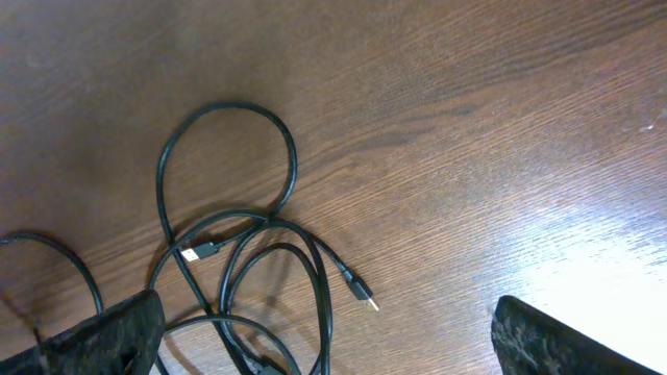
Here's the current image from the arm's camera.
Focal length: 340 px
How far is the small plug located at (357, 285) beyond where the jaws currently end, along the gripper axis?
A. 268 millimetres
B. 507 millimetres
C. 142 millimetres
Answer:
C. 142 millimetres
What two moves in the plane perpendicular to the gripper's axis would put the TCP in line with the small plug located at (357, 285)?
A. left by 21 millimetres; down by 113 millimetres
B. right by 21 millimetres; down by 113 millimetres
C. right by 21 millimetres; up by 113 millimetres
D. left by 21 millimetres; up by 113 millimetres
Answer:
B. right by 21 millimetres; down by 113 millimetres
